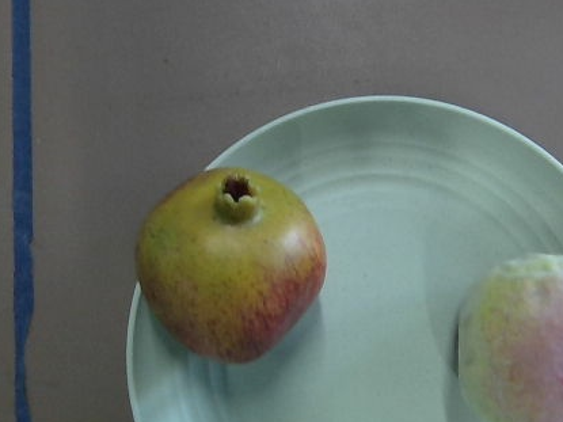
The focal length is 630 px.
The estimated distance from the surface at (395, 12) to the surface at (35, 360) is 25 centimeters.
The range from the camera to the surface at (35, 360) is 31 centimeters.
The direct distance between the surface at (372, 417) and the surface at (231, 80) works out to 18 centimeters.
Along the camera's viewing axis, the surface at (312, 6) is 33 centimeters out.
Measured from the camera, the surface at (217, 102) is 33 centimeters away.
